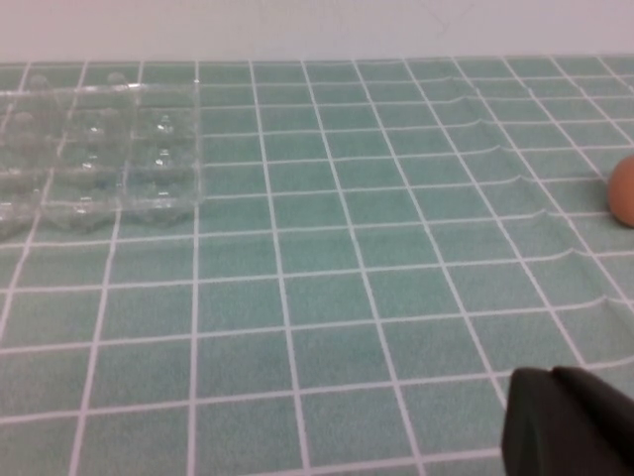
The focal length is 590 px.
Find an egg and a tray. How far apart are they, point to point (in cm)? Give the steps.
Egg: pixel (624, 191), depth ≈ 36.2 cm
Tray: pixel (100, 149), depth ≈ 40.7 cm
Difference in the image plane ≈ 33.3 cm
Depth difference = 40.7 - 36.2 = 4.5 cm
Straight-line distance = √(difference in the image plane² + depth difference²) = √(33.3² + 4.5²) = 33.6 cm
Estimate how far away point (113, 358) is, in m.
0.282
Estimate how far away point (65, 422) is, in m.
0.256
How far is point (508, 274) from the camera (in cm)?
34.0
